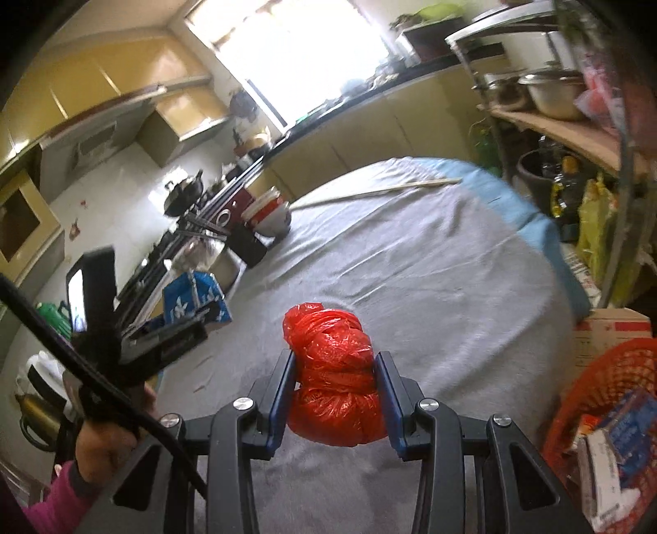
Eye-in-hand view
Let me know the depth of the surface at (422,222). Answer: approximately 13.6 in
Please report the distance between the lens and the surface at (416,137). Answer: approximately 48.2 in
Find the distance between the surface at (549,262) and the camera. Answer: approximately 6.8 in
